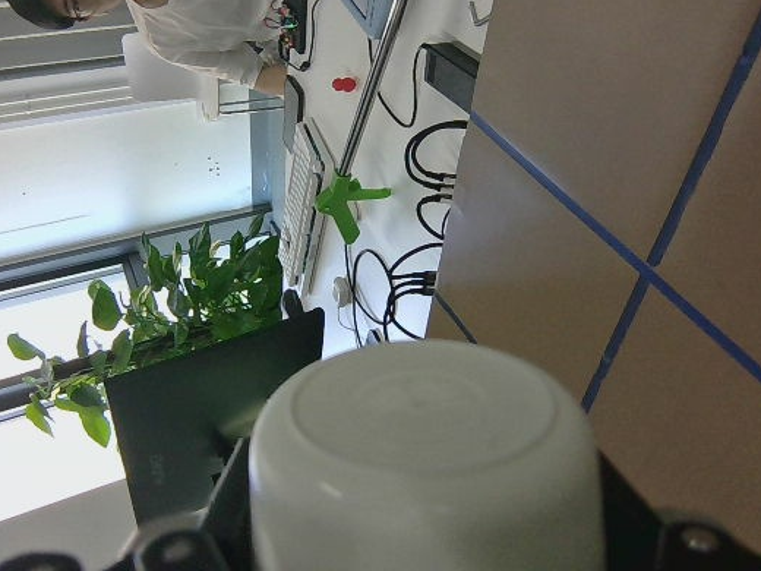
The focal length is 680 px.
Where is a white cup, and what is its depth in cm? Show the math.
Position in the image: (423, 454)
Edges: (250, 456), (596, 456)
Size in the image = 596 - 250 = 346 px
Real size ≈ 5.6 cm
Distance from the camera = focal length · real size / size in the image = 680 · 5.6 / 346 = 11.0 cm
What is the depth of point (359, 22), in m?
0.934
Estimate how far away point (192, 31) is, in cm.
154.7
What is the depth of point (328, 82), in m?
1.138
